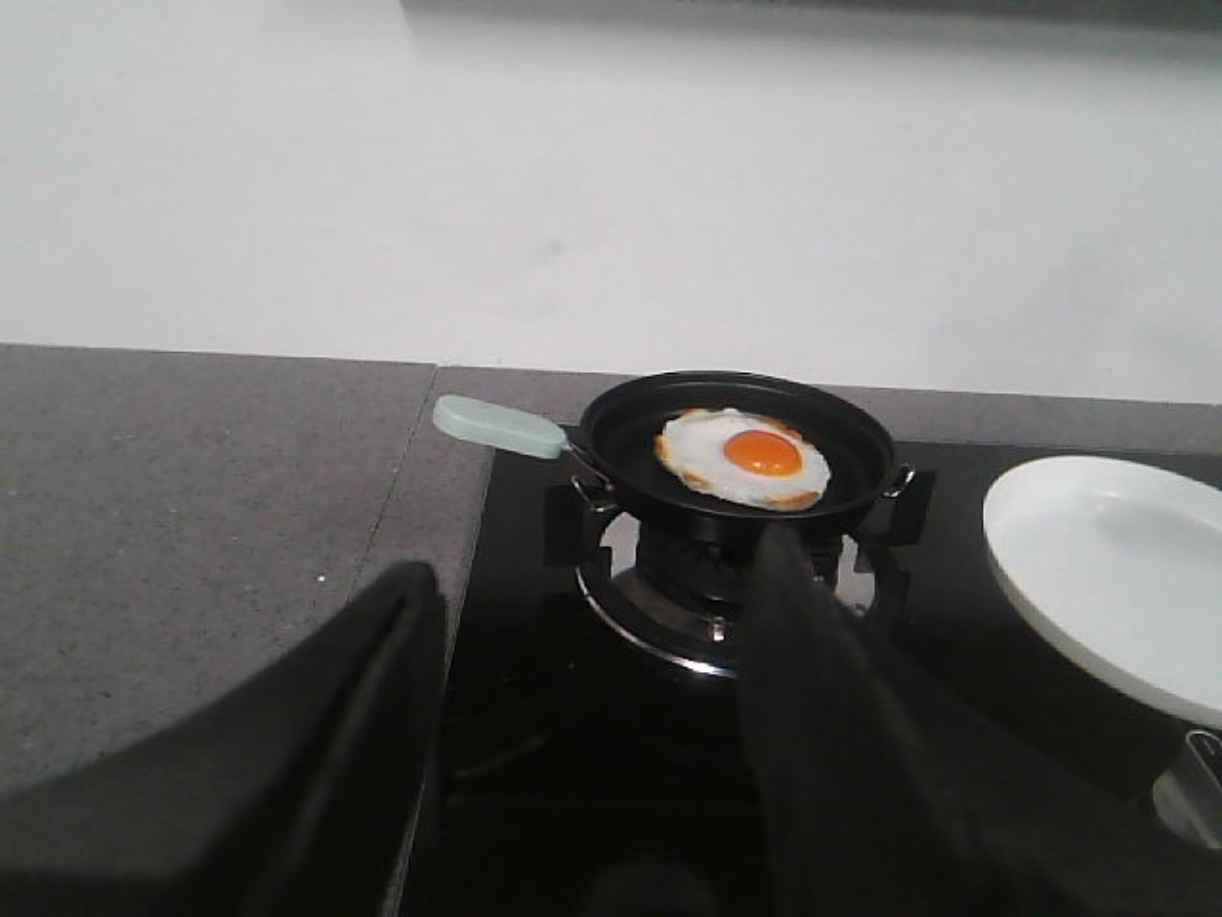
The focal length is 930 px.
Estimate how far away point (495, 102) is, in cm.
66.0
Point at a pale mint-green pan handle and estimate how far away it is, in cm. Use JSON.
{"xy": [499, 426], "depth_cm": 42.9}
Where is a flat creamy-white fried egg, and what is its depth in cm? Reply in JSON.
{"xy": [745, 461], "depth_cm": 48.2}
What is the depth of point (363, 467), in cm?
61.0
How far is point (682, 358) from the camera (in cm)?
76.2
